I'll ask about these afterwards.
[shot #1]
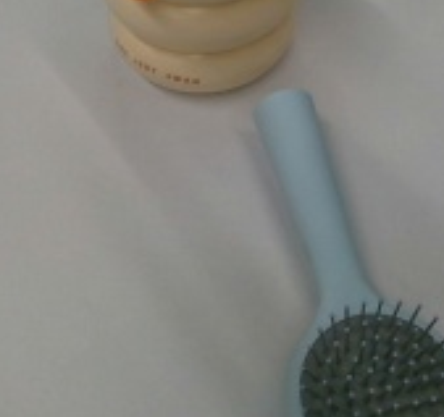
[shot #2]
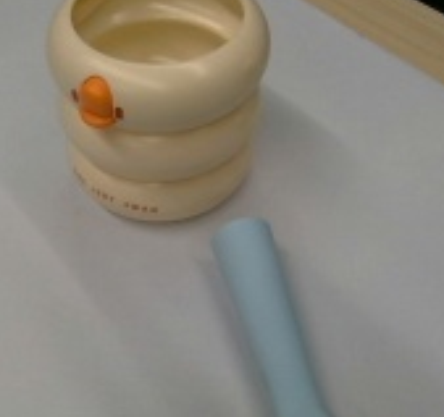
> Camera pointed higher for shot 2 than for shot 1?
yes
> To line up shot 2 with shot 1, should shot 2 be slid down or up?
up
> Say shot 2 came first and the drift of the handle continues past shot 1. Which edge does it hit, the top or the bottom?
the top
